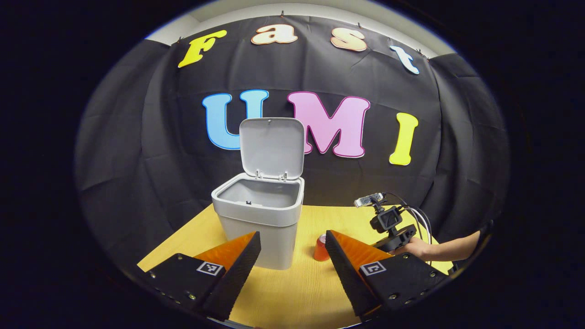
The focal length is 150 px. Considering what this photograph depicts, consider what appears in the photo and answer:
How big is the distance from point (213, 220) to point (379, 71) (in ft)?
3.700

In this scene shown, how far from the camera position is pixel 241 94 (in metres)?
0.554

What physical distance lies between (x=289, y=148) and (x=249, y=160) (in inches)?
5.20

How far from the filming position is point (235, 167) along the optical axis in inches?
27.42

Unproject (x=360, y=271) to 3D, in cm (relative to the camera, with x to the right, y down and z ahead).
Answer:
(4.2, 7.2, 6.2)

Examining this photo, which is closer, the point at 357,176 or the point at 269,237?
the point at 269,237

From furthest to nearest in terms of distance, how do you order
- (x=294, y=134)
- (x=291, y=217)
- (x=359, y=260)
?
(x=294, y=134) > (x=291, y=217) > (x=359, y=260)

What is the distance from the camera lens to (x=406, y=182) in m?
0.655

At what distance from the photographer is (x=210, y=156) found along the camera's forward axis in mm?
680

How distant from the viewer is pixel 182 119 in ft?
1.969

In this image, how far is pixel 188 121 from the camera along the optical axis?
0.604 m

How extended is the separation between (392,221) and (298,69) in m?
0.719

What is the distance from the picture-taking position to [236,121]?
60.2cm

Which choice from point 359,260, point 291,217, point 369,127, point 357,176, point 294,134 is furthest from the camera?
point 357,176

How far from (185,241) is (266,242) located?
1.298 feet

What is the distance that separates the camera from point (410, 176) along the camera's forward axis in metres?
0.637

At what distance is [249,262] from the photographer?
0.327ft

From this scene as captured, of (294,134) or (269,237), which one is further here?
(294,134)

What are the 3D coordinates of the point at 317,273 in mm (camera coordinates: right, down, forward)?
(78, 375, 351)

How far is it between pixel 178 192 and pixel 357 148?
1081 millimetres

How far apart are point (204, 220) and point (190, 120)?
0.587 metres

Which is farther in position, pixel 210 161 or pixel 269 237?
pixel 210 161

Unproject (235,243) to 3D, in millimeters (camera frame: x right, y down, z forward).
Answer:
(-53, 77, 112)
